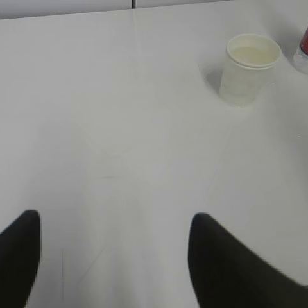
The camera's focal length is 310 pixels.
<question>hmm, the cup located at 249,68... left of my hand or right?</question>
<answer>right</answer>
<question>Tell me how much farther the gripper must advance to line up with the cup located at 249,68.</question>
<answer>roughly 32.4 cm</answer>
